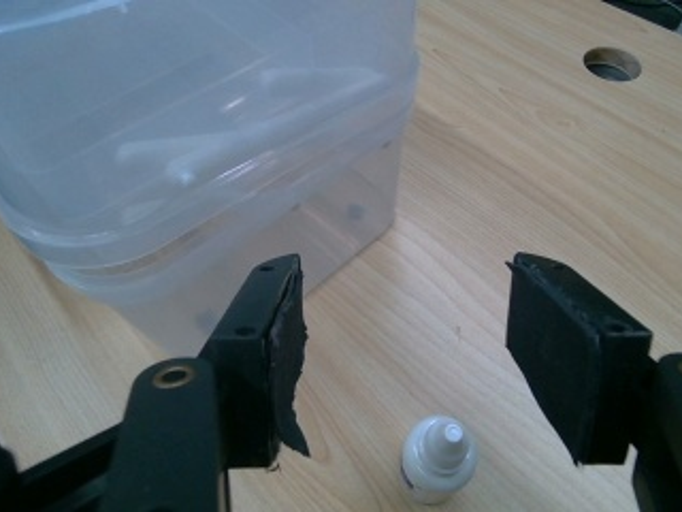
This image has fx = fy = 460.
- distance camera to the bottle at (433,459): 17.2 cm.
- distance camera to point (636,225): 30.1 cm.
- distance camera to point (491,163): 33.8 cm.
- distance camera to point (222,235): 19.1 cm.
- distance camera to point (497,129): 35.7 cm.
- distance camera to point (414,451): 18.5 cm.
